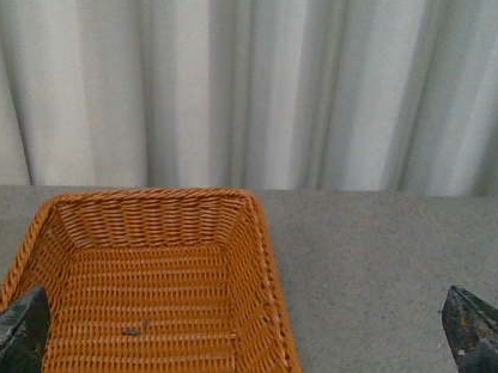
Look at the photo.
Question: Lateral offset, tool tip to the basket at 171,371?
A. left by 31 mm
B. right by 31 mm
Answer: A

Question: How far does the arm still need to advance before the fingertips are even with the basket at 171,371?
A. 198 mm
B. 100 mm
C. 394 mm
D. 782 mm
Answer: A

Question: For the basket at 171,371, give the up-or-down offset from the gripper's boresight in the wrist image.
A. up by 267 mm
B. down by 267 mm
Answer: B

